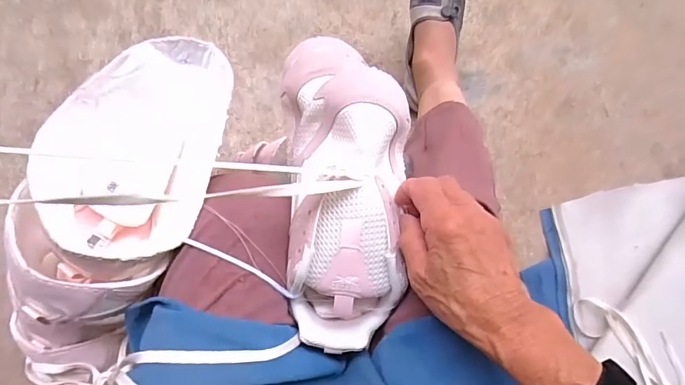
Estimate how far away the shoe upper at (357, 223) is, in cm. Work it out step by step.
Edge pixels: (339, 38), (345, 353)
True size ≈ 26.1 cm
Apparent size = √((345 − 339)² + (353 − 38)²) = 315 px
Focal length ≈ 450 px
Depth = focal length × true size / apparent size = 450 × 26.1 / 315 = 37.3 cm
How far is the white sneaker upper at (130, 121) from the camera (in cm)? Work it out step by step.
Edge pixels: (135, 44), (135, 259)
True size ≈ 19.5 cm
Apparent size = 259 − 44 = 215 px
Depth = focal length × true size / apparent size = 450 × 19.5 / 215 = 40.8 cm
